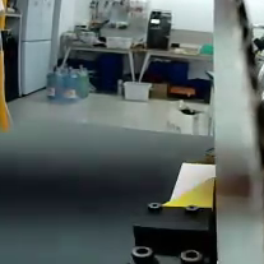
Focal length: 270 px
[request] Estimate, in the real 3D scene, the distance from the surface at (133, 9) to the surface at (83, 208).
1. 743 cm 2. 1150 cm 3. 480 cm 4. 1780 cm
[reply] 3.
[request] How far back from the lens is the surface at (130, 65)?
1. 445 cm 2. 215 cm 3. 104 cm
[reply] 1.
[request] closer to camera: the surface at (54, 251) or the surface at (13, 105)?
1. the surface at (13, 105) 2. the surface at (54, 251)
[reply] 2.
